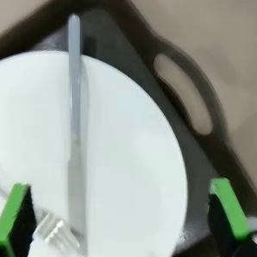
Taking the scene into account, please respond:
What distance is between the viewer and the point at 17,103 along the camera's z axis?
0.281 metres

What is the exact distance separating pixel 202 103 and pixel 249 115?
49 mm

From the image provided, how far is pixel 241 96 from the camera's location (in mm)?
290

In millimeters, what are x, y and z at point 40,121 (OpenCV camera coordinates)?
(-81, -6, 282)

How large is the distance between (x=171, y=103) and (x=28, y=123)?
0.135 m

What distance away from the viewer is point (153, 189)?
0.890 ft

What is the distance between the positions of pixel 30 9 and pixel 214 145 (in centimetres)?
23.0

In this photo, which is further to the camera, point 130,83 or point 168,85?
point 168,85

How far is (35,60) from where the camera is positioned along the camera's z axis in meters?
0.275

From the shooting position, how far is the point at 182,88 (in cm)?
29.3

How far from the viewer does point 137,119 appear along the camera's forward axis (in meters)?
0.272

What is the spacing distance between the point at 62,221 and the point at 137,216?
0.229 ft

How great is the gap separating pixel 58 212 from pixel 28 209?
149 mm

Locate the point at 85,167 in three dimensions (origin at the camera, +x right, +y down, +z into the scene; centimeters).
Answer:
(-3.8, 3.5, 27.9)

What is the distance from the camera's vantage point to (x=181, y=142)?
290 mm

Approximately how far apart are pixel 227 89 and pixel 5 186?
23.2 cm

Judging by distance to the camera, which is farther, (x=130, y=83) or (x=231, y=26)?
(x=231, y=26)

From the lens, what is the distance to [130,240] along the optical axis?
0.274 metres

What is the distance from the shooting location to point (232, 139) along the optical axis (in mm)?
290

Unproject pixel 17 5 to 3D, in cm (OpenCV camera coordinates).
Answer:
(-11.9, -13.1, 30.3)
